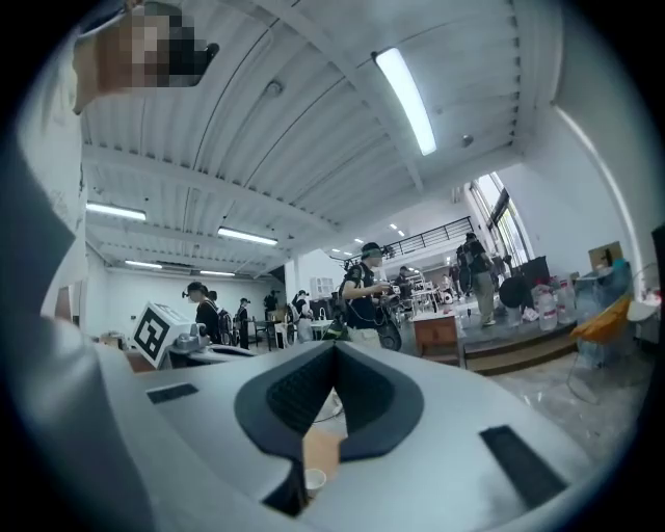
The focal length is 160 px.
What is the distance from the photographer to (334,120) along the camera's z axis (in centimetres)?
133.1

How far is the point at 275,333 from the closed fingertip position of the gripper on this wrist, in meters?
4.676

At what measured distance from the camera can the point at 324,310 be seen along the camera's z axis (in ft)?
12.677

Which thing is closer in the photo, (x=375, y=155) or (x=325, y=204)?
(x=375, y=155)

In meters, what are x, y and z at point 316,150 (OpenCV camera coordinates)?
(-0.202, -1.335, 1.686)

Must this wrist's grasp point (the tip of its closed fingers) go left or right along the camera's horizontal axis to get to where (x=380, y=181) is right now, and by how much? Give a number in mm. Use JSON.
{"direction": "right", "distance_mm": 803}

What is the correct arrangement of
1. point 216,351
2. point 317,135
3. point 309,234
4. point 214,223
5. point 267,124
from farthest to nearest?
point 309,234 > point 214,223 > point 317,135 > point 267,124 > point 216,351

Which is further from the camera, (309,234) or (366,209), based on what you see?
(309,234)

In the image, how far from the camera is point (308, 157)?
177.6 cm

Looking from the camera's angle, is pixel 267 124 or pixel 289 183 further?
pixel 289 183

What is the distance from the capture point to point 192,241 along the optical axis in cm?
278.2

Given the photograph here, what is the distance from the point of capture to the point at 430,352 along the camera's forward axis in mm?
2059

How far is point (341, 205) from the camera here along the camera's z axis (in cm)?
293.6

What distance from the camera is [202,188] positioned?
157.0 cm

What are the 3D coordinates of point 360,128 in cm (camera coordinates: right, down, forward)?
(30.5, -148.3, 145.7)

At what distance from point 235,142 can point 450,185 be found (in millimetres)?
3193

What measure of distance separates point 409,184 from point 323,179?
1574 millimetres

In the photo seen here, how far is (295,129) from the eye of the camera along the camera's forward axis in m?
1.367

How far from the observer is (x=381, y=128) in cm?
146.9

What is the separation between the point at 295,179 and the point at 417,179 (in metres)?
1.871

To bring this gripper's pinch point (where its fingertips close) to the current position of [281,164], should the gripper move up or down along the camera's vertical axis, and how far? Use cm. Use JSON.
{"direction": "up", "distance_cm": 128.3}

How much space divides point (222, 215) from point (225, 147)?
151.3cm

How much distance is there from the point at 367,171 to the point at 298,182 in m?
1.044

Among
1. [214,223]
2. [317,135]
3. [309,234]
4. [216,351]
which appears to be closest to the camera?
[216,351]

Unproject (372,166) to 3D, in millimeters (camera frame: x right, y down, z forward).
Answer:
(578, -1358, 2069)

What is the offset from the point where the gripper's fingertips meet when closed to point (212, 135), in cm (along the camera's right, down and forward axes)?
(-126.5, -136.3, 103.9)

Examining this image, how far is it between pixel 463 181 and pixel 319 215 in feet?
9.084
